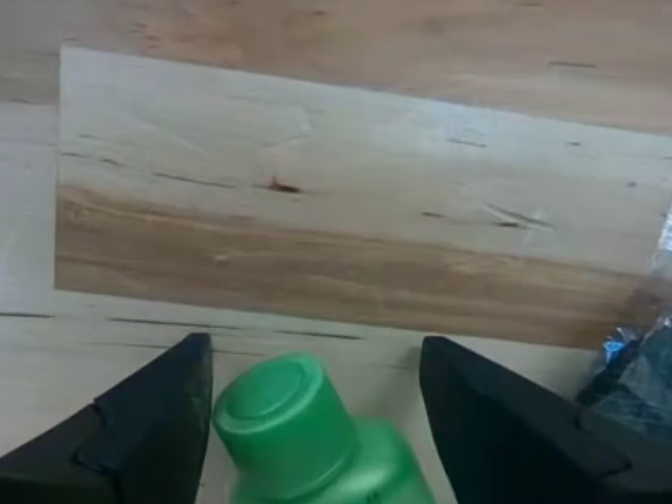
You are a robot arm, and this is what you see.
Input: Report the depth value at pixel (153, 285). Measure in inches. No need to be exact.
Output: Roughly 4in from the viewpoint.
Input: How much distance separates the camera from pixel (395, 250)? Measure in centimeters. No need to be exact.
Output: It's about 11cm away.
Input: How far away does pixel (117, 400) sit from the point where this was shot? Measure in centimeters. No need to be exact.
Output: It's 7cm away.
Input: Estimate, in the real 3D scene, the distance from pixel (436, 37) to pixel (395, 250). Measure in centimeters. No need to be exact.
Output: Best guess: 4cm.
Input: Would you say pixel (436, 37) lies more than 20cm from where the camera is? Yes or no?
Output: No.
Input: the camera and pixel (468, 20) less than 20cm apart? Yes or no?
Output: Yes.
